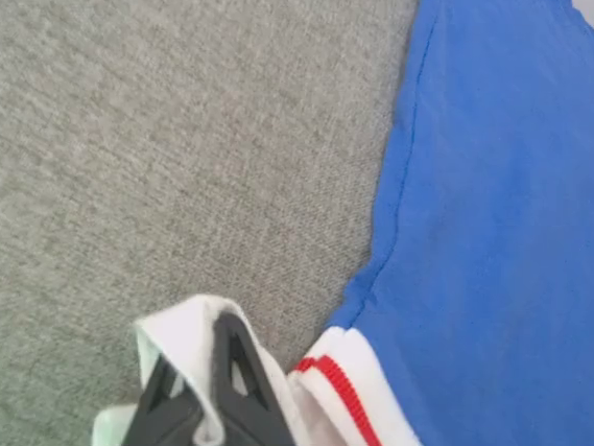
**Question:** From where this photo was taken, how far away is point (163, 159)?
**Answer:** 11.7 centimeters.

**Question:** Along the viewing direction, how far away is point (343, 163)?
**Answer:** 15.0 centimeters.

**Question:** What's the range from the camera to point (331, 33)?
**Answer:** 16.6 centimeters.

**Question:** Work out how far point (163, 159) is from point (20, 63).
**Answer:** 3.6 centimeters.

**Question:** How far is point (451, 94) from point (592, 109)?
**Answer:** 9.9 centimeters.

